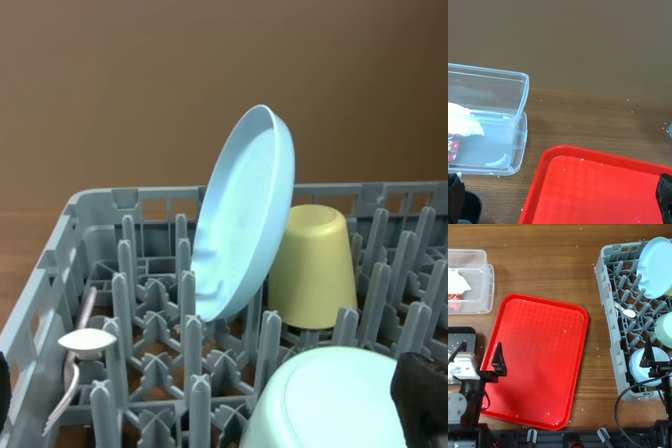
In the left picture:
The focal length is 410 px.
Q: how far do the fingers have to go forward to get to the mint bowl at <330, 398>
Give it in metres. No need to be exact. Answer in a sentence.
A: Counting only the direction the gripper points, the mint bowl at <330, 398> is ahead of the jaw tips by 0.07 metres.
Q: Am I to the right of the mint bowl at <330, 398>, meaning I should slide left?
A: nope
